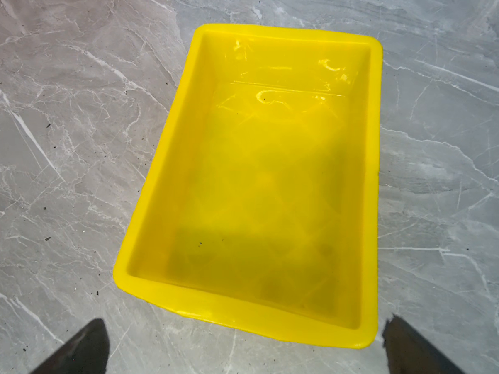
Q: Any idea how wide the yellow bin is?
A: 177 mm
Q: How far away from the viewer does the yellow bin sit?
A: 225 mm
